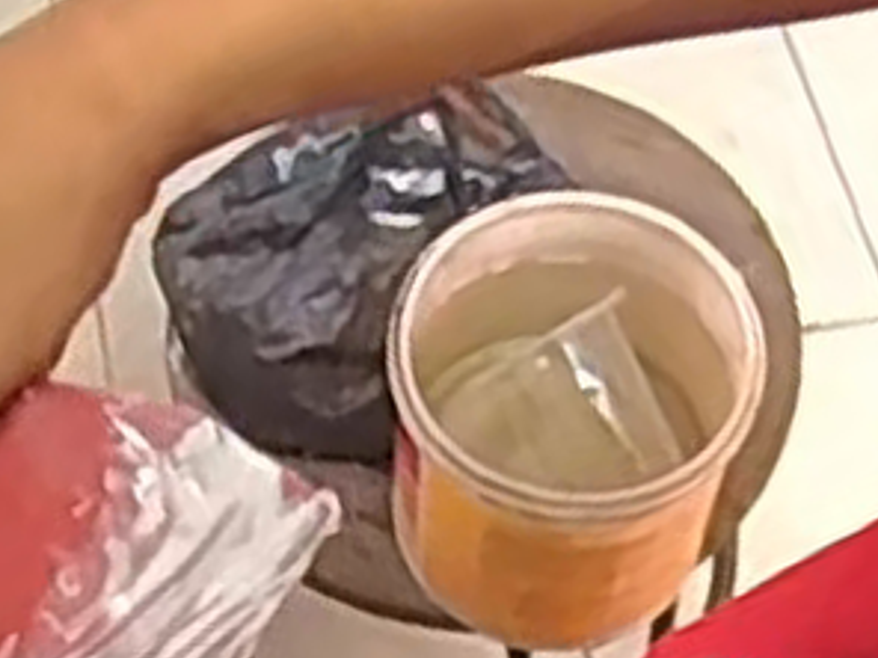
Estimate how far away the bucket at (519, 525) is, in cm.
92.7
